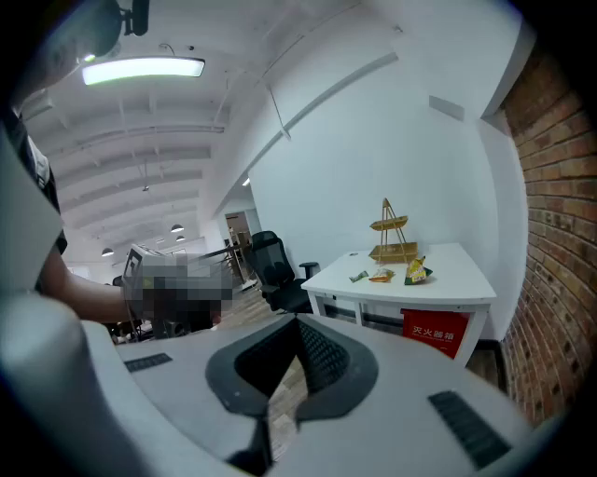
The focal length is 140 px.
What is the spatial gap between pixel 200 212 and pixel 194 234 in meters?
0.871

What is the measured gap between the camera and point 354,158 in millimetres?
947

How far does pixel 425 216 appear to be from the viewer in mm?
729

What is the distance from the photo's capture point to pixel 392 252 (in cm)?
78.6

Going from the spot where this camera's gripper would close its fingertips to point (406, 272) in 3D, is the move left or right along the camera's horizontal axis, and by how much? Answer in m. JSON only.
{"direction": "right", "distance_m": 0.475}

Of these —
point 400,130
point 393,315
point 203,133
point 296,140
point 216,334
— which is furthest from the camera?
point 203,133

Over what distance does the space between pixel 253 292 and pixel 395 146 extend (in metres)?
3.145

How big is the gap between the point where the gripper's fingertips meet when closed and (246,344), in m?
0.051

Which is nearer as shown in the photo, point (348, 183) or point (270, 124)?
point (348, 183)

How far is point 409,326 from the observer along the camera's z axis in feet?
1.892

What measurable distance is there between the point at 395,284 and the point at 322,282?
0.346 meters

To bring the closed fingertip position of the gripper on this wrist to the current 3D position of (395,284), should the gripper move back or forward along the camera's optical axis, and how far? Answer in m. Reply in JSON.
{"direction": "forward", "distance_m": 0.370}

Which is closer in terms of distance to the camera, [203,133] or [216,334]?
[216,334]

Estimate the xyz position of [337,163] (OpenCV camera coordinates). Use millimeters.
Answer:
(316, -662, 1055)

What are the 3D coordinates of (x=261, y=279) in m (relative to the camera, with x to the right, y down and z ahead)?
(-0.379, 0.373, 1.383)

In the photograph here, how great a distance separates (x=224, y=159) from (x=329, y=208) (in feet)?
8.104

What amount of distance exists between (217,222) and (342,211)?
4.040 meters

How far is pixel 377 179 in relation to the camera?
88.8cm

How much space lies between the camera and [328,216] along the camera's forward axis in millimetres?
1263

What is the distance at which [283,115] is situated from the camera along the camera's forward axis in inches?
46.32

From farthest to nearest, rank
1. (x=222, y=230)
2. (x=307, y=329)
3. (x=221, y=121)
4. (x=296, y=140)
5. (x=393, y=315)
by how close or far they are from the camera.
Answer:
(x=222, y=230), (x=221, y=121), (x=296, y=140), (x=393, y=315), (x=307, y=329)

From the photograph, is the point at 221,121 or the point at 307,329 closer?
the point at 307,329

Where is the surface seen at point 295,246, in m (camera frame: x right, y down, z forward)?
(-0.045, 0.038, 1.694)

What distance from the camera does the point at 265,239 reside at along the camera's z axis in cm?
150.6

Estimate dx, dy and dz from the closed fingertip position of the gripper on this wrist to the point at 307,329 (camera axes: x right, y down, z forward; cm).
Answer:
(1.3, 0.4, -2.1)

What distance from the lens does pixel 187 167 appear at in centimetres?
304.8

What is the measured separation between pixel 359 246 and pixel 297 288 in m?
0.735
